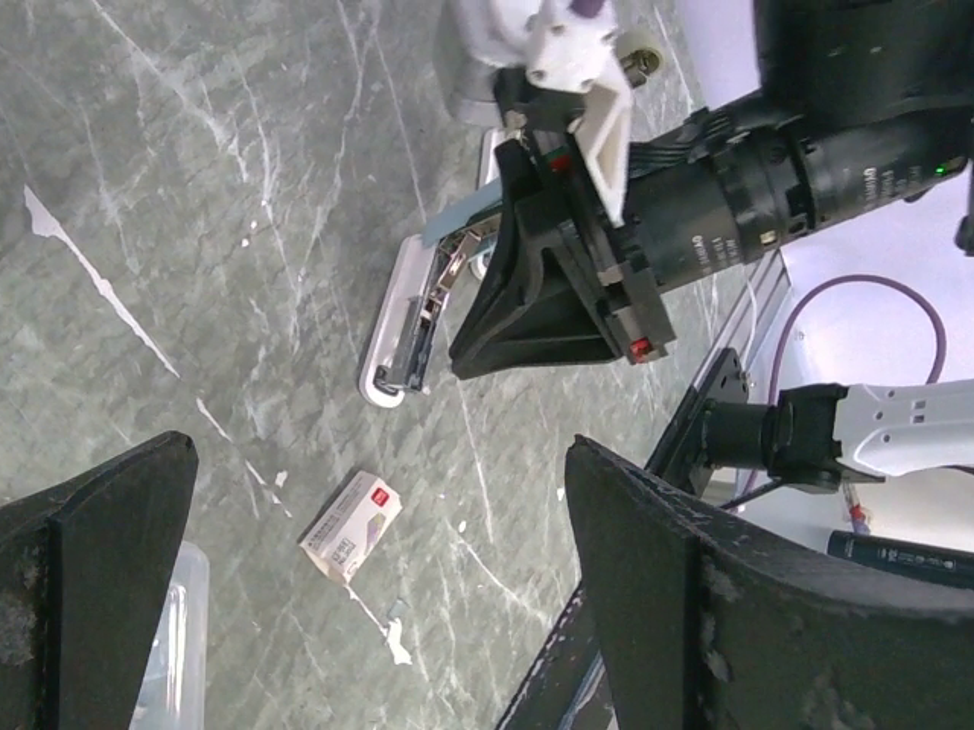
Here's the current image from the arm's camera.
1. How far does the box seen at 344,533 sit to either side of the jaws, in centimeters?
Probably 2.5 centimeters to the left.
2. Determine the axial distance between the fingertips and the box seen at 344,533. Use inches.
That'd be 2.8 inches.
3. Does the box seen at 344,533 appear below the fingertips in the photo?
Yes.
